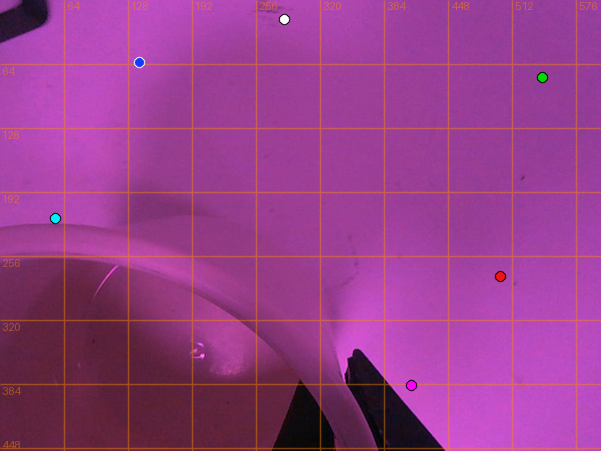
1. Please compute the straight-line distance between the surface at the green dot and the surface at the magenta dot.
Around 10.7 cm.
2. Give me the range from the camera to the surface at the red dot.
Around 15.8 cm.
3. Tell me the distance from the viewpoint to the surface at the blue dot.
Around 16.8 cm.
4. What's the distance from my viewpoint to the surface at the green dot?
Around 15.7 cm.
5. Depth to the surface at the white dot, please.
Around 16.4 cm.
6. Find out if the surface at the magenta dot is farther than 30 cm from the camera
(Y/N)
N.
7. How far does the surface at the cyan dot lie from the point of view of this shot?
Around 17.1 cm.
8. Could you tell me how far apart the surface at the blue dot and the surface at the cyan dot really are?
Around 6.4 cm.
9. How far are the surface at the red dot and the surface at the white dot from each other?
Around 11.0 cm.
